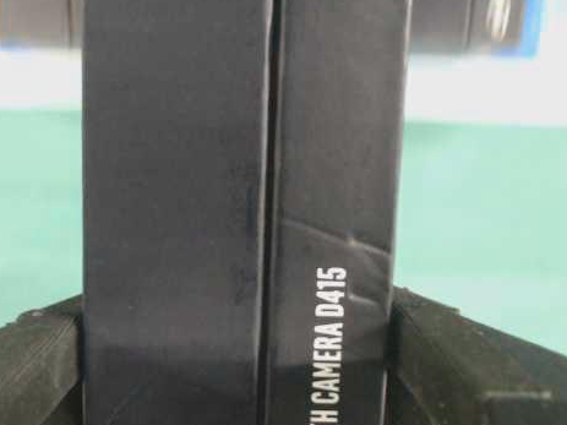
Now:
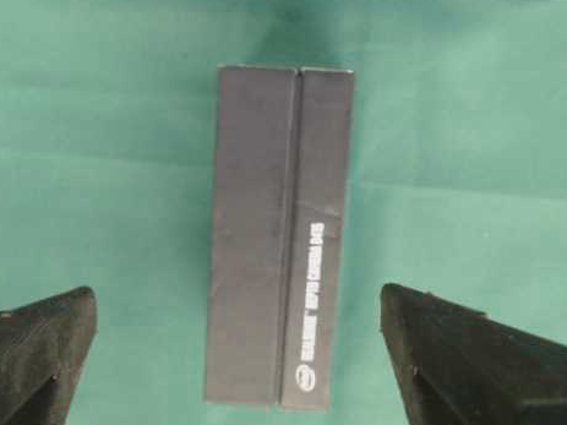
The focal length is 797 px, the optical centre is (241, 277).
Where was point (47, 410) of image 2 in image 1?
on the gripper
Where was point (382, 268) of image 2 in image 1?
hidden
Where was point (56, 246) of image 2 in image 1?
hidden
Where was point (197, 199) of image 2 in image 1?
hidden
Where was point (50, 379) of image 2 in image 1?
on the gripper
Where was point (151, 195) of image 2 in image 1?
hidden
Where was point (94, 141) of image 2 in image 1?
hidden
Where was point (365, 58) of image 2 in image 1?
hidden
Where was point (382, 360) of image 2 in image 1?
hidden
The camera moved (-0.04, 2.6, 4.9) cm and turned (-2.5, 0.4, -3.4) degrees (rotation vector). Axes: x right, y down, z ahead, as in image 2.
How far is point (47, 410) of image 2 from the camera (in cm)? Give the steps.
In image 1: it moves with the camera, so can't triangulate
Depth ≈ 13.7 cm
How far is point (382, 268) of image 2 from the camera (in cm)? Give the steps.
In image 1: hidden, so can't triangulate
Depth ≈ 41.4 cm
